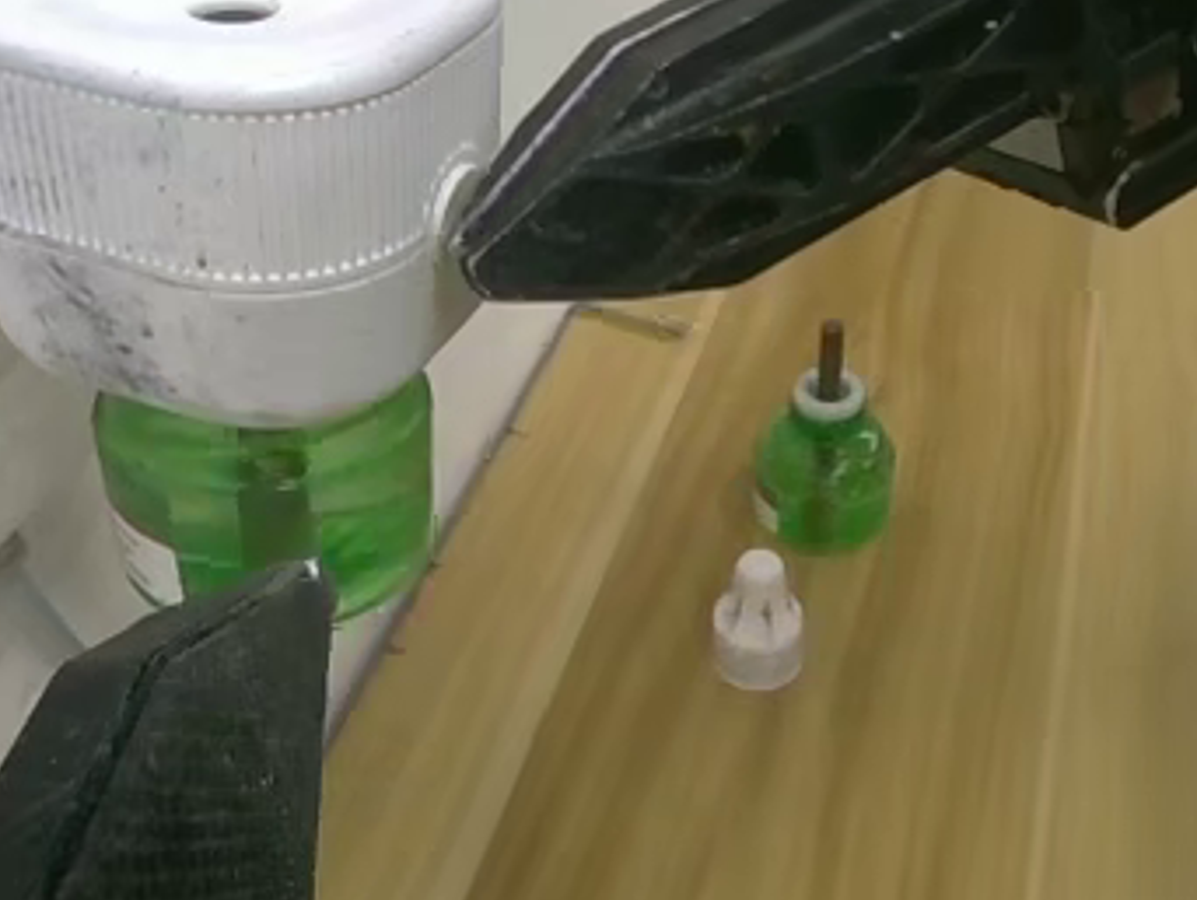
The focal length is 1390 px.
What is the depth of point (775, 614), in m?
0.388
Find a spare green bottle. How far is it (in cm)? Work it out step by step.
Pixel: (824, 464)
Edge pixels: (757, 437), (890, 437)
Span in the image = 890 - 757 = 133 px
Real span ≈ 4.0 cm
Depth = focal length × real span / span in the image = 1390 × 4.0 / 133 = 41.8 cm
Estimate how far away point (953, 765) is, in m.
0.373
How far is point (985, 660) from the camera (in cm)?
40.0
